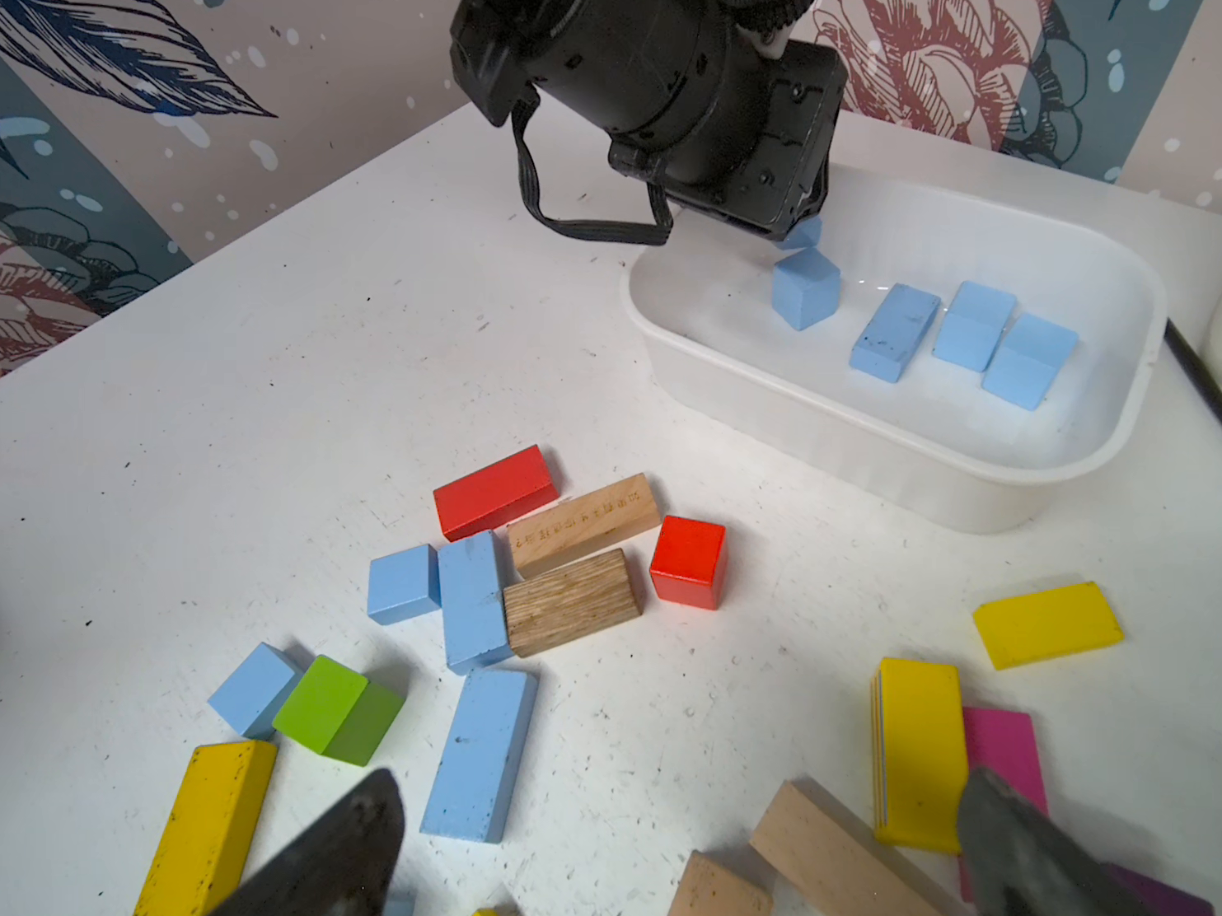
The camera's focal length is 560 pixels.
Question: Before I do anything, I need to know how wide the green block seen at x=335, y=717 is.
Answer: 0.040 m

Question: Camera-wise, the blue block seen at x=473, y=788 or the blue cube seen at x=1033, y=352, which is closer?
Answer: the blue block

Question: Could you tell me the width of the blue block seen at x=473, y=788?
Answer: 0.032 m

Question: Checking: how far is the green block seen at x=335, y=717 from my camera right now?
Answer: 0.227 m

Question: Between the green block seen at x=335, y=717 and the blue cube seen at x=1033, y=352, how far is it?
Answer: 0.359 m

